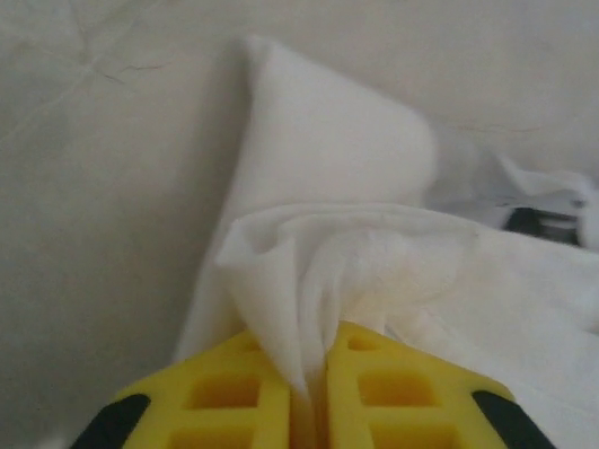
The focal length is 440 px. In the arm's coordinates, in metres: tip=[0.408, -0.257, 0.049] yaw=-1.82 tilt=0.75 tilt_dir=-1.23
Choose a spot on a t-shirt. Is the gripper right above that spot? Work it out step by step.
T-shirt: at (323, 280)
Going straight down, the gripper lands at: (257, 319)
Error right in the image ≈ 0.000 m
Error up in the image ≈ 0.016 m
Image right, in the arm's axes = (cos(yaw), sin(yaw)) = (cos(-1.82), sin(-1.82)) = (-0.247, -0.969)
Image up, in the arm's axes = (-sin(yaw), cos(yaw)) = (0.969, -0.247)
Move = error right * image right + error up * image up = 0.000 * (-0.247, -0.969) + 0.016 * (0.969, -0.247) = (0.016, -0.004) m
Goal = tip + move = (0.408, -0.257) + (0.016, -0.004) = (0.424, -0.261) m
Distance to move = sqrt(0.016^2 + (-0.004)^2) = 0.016 m
Lined up (within 0.02 m)? 0.016 < 0.02, so yes
